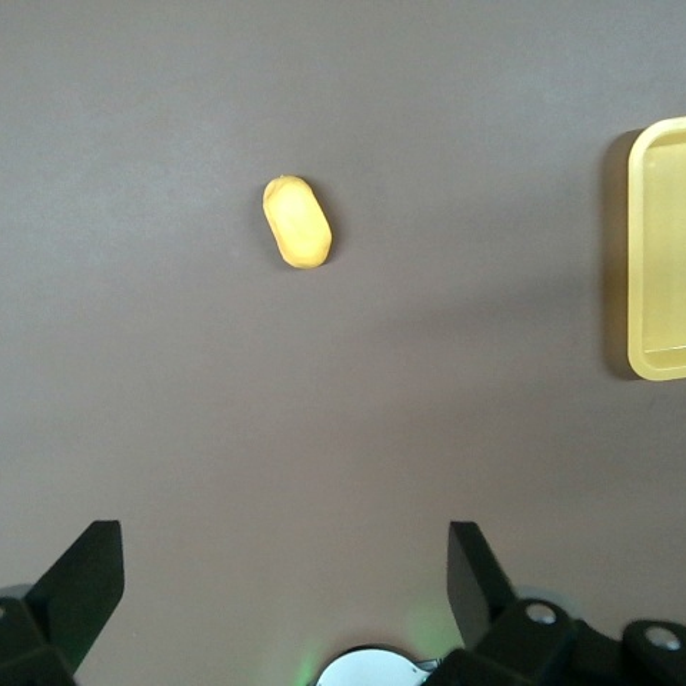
Input: 62 centimeters forward along the gripper axis — would that still leave it short of the potato seen at [297, 222]? Answer yes or no.
Output: no
Input: How far above or below the gripper's pointing line does the potato seen at [297, 222] sit in the in-hand camera? (in cm)
Output: 15.0 up
